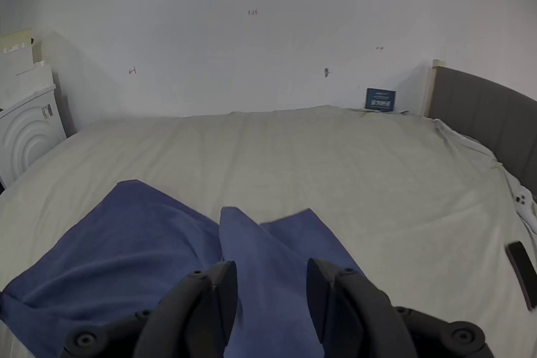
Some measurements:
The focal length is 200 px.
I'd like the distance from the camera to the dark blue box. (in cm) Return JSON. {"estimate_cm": 93.1}
